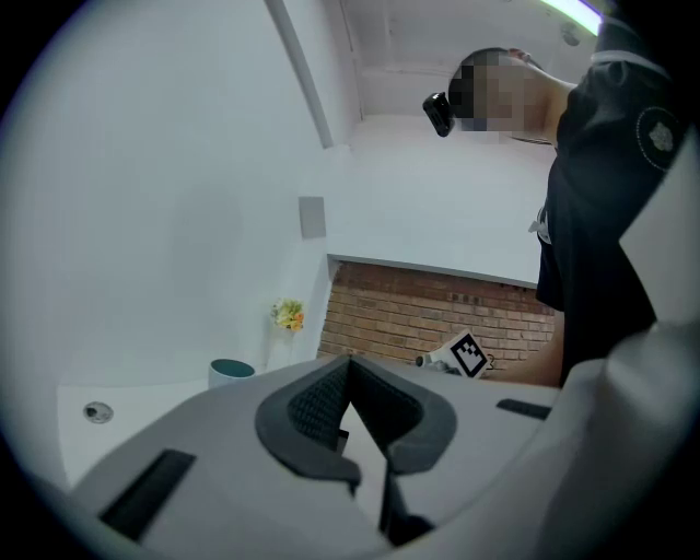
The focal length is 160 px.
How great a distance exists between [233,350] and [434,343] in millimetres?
976

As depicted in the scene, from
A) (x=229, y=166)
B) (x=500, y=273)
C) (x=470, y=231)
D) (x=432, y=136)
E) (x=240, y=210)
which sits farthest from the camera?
(x=432, y=136)

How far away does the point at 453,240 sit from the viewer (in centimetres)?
80.1

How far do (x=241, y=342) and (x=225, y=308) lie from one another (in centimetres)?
17.5

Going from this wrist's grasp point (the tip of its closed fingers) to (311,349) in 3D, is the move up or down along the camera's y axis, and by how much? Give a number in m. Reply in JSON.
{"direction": "down", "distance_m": 0.347}

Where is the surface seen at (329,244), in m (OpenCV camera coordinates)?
(-0.122, -0.193, 0.918)

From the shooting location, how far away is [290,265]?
0.85 meters

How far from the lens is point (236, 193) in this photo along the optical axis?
1.549 feet

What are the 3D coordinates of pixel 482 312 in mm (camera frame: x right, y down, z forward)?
(782, 202, 823)

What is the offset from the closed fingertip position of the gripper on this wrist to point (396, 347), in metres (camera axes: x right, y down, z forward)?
(0.242, 0.329, 0.750)

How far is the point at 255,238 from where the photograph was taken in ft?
1.99

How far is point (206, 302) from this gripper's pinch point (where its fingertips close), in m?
0.57

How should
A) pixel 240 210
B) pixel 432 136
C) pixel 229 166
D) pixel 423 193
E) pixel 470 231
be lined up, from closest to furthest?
1. pixel 229 166
2. pixel 240 210
3. pixel 470 231
4. pixel 423 193
5. pixel 432 136

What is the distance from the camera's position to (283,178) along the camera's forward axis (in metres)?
0.69

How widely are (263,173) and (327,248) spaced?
497mm

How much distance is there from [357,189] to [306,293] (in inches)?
29.13

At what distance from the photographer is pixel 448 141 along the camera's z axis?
41.85 inches

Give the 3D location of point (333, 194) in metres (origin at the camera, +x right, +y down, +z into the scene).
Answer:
(-0.106, -0.490, 0.896)

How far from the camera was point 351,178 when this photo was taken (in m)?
1.05

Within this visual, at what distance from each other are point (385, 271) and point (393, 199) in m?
0.45

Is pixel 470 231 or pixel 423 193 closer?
pixel 470 231

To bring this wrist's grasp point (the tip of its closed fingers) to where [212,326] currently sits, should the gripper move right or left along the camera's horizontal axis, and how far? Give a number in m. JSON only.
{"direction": "left", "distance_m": 0.481}

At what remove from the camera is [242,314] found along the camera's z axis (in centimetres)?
58.4

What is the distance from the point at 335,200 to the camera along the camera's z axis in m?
0.93

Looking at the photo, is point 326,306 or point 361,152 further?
point 361,152

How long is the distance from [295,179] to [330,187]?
7.74 inches

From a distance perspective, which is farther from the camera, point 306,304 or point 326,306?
point 326,306
